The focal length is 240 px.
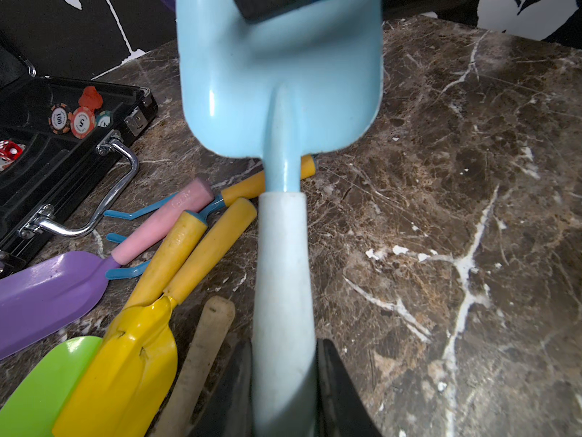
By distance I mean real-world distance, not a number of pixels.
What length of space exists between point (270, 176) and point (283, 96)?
2.8 cm

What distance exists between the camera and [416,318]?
0.191 metres

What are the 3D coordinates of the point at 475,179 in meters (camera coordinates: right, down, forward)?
(0.189, -0.038, 0.256)

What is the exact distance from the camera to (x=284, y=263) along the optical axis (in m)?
0.079

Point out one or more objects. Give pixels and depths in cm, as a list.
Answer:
- pale-blue spade (280, 95): 8.7 cm
- marble table (470, 227): 22.8 cm

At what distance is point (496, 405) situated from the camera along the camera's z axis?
0.164 metres

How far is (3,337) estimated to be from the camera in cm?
18.5

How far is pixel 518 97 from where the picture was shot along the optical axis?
319 millimetres

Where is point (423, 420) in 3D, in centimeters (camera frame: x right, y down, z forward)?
(8.4, 12.0, 16.1)

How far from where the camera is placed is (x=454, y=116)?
30.7cm

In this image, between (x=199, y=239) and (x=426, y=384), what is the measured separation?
20.8 centimetres

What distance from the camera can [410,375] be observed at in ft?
0.570

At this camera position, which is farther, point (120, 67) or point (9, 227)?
point (120, 67)

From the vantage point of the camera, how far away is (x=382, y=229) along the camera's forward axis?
23.3cm

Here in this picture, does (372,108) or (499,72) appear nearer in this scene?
(372,108)

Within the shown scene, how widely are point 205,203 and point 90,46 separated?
433 millimetres

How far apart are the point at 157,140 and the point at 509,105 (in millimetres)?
453

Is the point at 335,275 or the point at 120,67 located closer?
the point at 335,275
